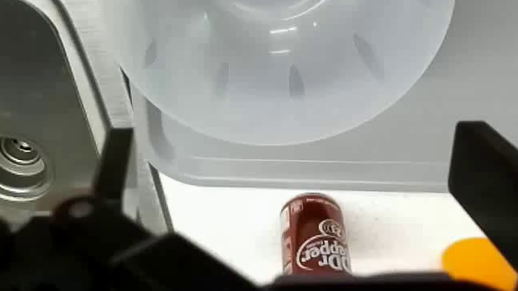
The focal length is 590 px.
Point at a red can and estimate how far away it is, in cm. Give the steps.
Location: (316, 254)
Edge pixels: (282, 235), (344, 232)
Size in the image = sqrt((344 - 282)^2 + (235 - 232)^2) = 62 px
Actual size: about 5.3 cm
Distance = focal length * actual size / size in the image = 590 * 5.3 / 62 = 50.4 cm
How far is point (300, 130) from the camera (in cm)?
39.3
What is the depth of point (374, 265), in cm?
58.5
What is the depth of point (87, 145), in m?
0.71
